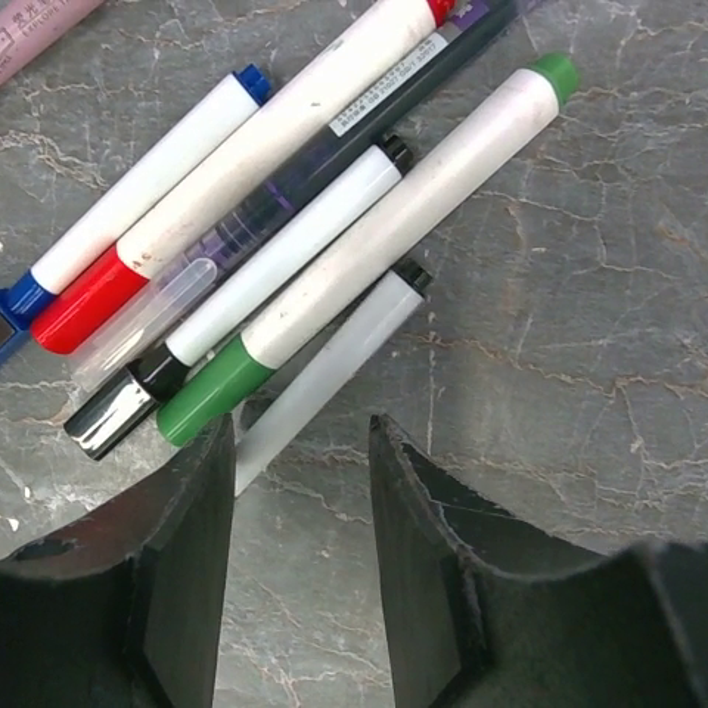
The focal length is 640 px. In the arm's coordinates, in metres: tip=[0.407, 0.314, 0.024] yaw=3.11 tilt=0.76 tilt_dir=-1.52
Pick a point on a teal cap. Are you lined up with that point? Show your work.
Teal cap: pixel (553, 67)
Spot straight below the gripper: (304, 423)
Offset right in the image: about 0.054 m
Offset up in the image: about 0.081 m
Image right, in the arm's axes = (cos(yaw), sin(yaw)) = (cos(3.11), sin(3.11)) = (-1.000, 0.032)
Image up, in the arm's axes = (-sin(yaw), cos(yaw)) = (-0.032, -1.000)
Move = offset right * image right + offset up * image up = 0.054 * (-1.000, 0.032) + 0.081 * (-0.032, -1.000) = (-0.057, -0.079) m
Goal = tip + move = (0.407, 0.314) + (-0.057, -0.079) = (0.350, 0.235) m
Length of the move = sqrt((-0.057)^2 + (-0.079)^2) = 0.097 m
Lined up (within 0.02 m)? 0.097 >= 0.02, so no
